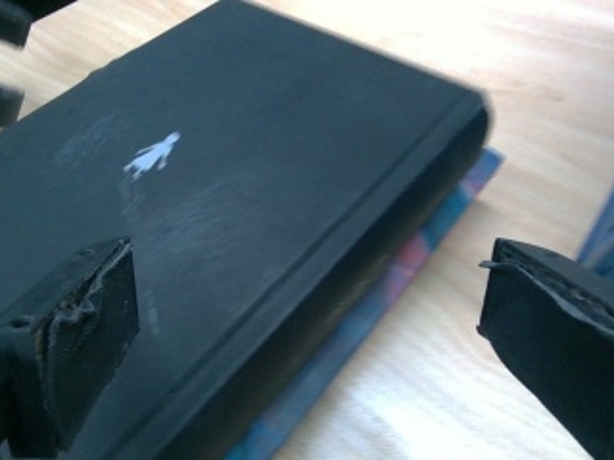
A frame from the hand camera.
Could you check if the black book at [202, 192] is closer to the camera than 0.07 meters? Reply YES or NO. NO
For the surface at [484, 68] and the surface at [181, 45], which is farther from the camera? surface at [484, 68]
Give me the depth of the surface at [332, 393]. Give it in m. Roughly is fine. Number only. 0.17
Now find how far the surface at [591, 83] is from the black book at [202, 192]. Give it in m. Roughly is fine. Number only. 0.27
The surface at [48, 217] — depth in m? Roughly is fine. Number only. 0.15
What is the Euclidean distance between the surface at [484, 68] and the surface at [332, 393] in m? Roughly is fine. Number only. 0.25
